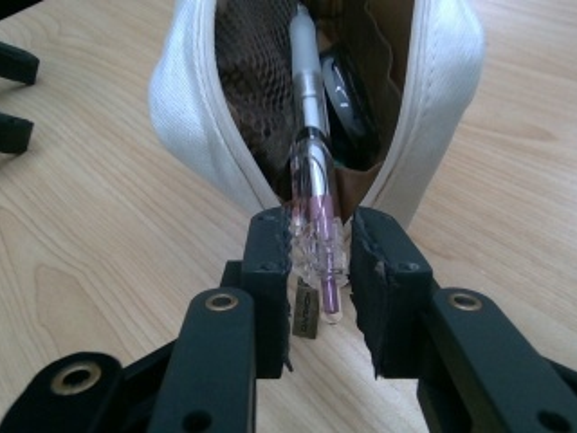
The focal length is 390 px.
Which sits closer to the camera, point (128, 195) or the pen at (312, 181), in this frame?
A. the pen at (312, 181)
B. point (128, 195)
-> A
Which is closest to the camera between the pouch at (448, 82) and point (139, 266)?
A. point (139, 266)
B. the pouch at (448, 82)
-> B
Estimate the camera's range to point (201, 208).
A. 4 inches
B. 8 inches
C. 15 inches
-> B
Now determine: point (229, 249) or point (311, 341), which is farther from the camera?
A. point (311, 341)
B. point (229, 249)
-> B
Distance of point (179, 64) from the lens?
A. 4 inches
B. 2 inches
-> A
